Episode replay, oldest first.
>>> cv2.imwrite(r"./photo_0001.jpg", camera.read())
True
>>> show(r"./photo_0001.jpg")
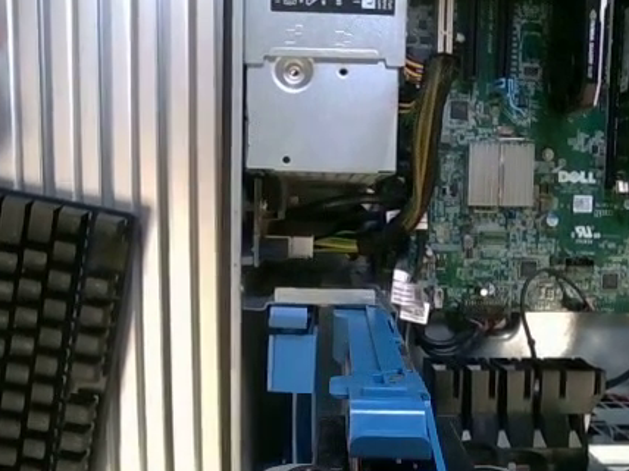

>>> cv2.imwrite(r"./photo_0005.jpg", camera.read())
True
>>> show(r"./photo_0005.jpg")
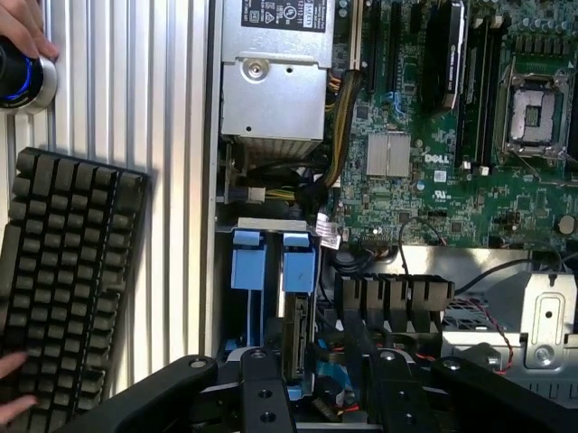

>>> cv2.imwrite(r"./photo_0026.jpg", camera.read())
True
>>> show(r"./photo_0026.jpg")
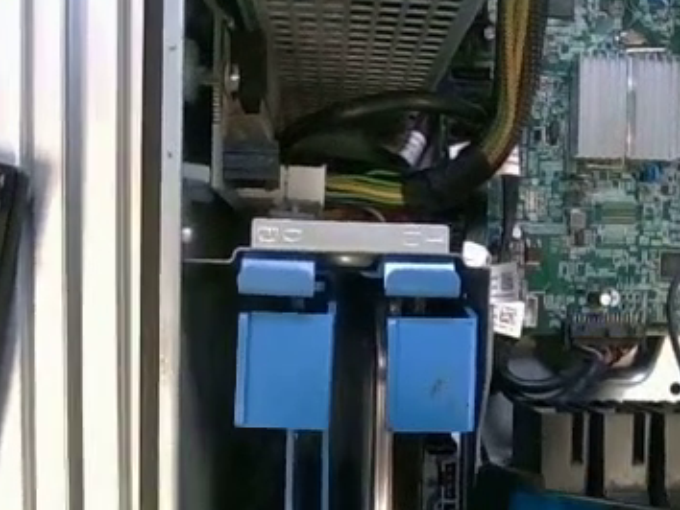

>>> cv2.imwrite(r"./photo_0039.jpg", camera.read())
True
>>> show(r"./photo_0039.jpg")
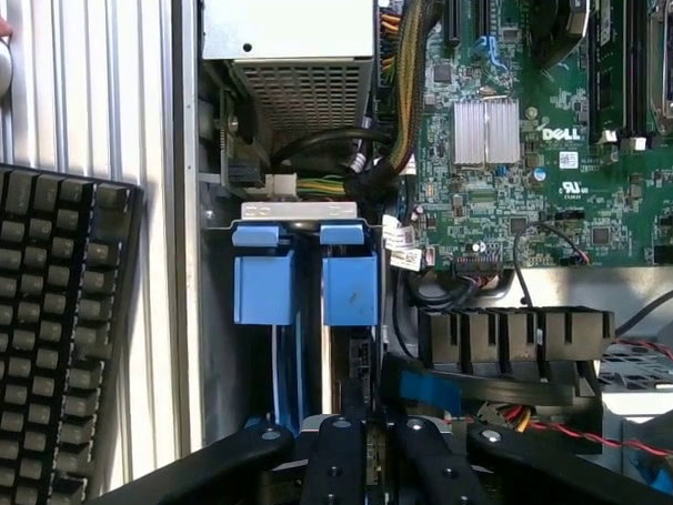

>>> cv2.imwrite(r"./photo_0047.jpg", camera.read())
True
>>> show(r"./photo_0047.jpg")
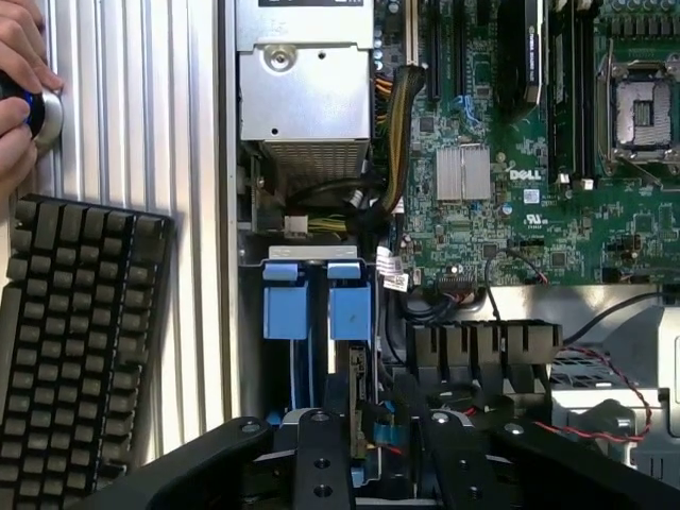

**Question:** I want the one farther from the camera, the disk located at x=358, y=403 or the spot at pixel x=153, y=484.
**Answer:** disk located at x=358, y=403

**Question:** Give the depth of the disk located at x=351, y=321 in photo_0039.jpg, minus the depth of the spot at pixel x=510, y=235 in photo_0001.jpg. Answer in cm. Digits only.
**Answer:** -22.2

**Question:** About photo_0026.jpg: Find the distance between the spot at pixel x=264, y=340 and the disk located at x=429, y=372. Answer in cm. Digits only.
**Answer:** 3.8

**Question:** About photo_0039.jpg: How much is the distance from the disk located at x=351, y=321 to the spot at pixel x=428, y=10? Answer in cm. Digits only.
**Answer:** 16.9

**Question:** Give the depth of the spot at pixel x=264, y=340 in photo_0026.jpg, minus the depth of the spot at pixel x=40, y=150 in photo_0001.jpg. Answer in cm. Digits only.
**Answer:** -24.5

